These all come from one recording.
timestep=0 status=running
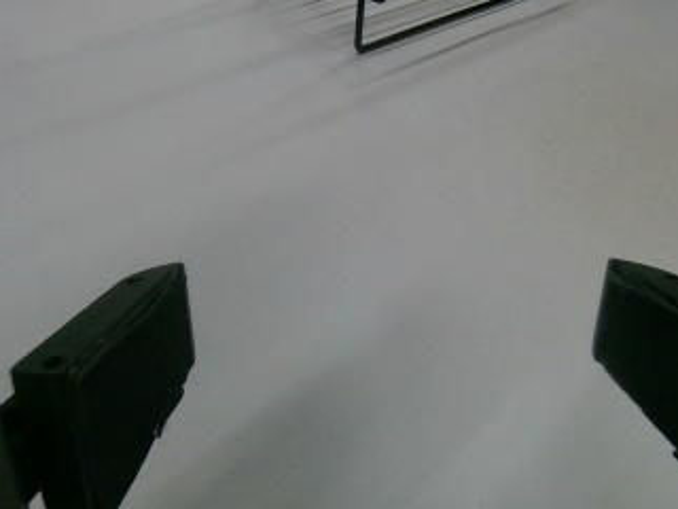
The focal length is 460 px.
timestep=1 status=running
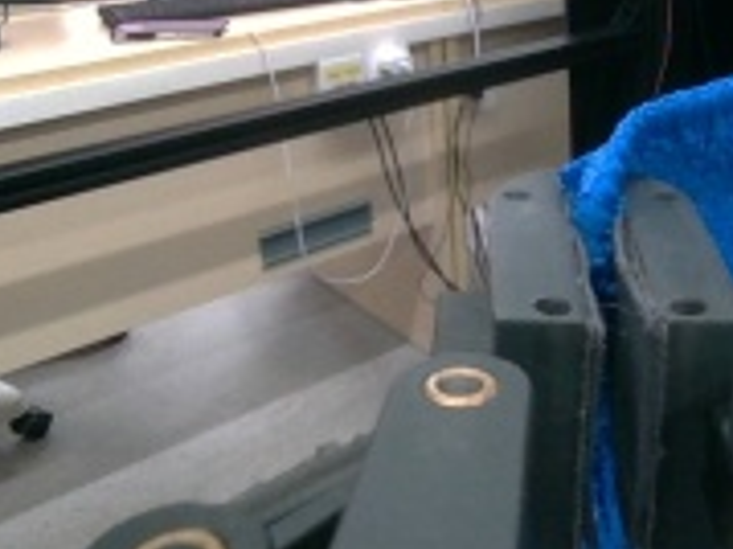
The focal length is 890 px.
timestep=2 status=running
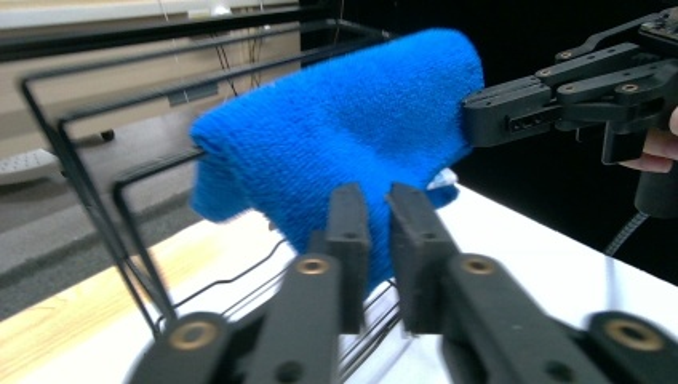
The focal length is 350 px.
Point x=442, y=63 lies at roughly 6.9 inches from the camera.
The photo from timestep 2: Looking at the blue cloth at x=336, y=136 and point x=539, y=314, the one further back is the blue cloth at x=336, y=136.
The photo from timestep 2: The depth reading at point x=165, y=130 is 73.8 inches.
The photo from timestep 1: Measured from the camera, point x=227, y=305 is 83.7 inches away.
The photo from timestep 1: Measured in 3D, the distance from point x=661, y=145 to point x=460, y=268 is 62.9 inches.
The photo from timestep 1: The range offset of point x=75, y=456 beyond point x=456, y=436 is 63.9 inches.
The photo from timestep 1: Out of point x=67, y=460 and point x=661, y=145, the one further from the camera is point x=67, y=460.
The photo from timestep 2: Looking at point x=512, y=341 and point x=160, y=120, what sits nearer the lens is point x=512, y=341.
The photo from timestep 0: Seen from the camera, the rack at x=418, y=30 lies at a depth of 11.6 inches.
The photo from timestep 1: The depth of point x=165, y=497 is 61.7 inches.
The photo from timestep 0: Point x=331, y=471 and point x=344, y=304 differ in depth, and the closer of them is point x=331, y=471.
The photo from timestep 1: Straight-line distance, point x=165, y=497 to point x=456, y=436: 62.1 inches.
